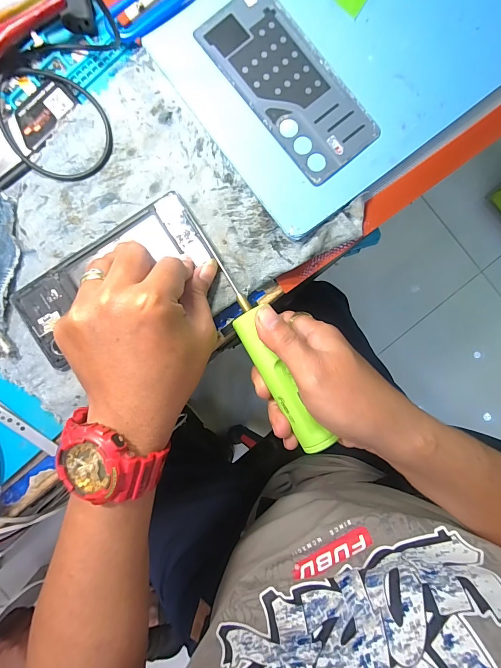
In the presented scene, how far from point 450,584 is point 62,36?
0.504m

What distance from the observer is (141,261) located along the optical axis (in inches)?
9.01

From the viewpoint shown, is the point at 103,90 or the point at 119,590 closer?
the point at 119,590

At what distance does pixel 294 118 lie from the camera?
0.912ft

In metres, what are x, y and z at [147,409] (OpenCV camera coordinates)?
(-0.066, 0.048, 0.219)

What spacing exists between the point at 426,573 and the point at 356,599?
0.056 m

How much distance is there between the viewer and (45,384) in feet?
0.941

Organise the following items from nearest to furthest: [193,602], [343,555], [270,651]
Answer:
[270,651]
[343,555]
[193,602]

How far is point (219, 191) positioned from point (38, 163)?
5.97 inches

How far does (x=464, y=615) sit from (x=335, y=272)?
965 millimetres

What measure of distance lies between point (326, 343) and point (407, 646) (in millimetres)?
202

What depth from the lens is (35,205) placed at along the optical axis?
286 millimetres

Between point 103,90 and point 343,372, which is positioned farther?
point 103,90

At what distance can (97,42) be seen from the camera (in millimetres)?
279

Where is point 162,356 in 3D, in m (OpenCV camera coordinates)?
(-0.054, 0.014, 0.213)

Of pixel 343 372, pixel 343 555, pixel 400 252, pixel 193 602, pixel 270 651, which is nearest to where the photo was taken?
pixel 343 372

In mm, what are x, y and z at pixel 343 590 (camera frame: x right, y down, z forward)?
(73, 201, 266)

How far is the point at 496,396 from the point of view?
1.203 m

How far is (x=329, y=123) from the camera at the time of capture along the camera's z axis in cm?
27.7

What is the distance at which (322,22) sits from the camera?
278 millimetres

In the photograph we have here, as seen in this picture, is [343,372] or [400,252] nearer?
[343,372]

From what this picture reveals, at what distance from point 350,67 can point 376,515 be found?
1.259 ft

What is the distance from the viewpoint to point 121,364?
21.2 centimetres
